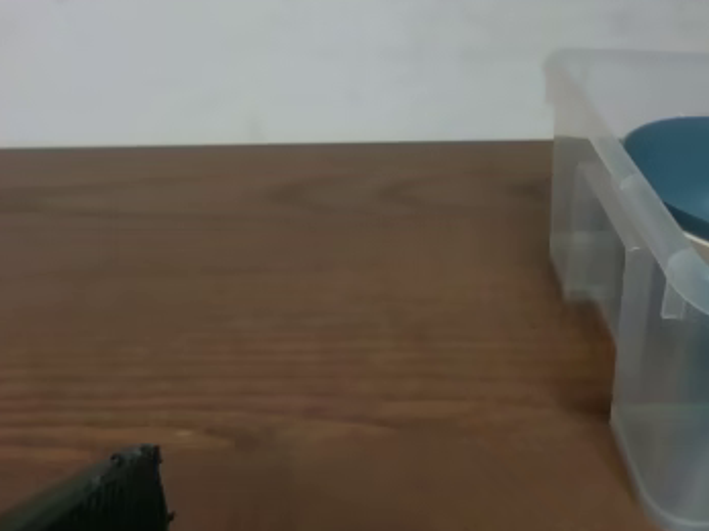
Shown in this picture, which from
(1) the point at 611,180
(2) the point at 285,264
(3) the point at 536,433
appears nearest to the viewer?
(1) the point at 611,180

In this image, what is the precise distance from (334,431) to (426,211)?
8.83 inches

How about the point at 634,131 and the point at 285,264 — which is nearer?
the point at 634,131

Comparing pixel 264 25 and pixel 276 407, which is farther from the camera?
pixel 264 25

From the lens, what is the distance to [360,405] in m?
0.343

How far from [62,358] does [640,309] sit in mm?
301

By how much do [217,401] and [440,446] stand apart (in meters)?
0.115

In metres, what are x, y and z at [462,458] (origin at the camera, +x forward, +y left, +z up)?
(0.311, -0.052, -0.091)

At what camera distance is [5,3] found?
0.551 metres

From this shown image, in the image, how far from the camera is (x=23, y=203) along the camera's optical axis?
0.537 m

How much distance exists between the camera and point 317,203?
0.525m

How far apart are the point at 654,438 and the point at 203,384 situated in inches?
8.85

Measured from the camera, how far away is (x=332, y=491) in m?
0.302

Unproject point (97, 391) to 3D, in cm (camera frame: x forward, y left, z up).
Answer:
(36.4, 12.7, -6.3)

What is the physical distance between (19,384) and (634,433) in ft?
1.001

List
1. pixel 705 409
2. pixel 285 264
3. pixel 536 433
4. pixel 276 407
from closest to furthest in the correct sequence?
pixel 705 409 → pixel 536 433 → pixel 276 407 → pixel 285 264

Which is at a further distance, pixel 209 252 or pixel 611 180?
pixel 209 252

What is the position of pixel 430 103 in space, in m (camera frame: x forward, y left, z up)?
(0.590, -0.069, 0.146)

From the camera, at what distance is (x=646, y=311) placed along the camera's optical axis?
243mm

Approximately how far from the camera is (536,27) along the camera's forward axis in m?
0.550

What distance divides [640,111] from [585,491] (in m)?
0.252

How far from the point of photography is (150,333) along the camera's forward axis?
400 mm

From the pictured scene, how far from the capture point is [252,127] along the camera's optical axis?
60.5cm
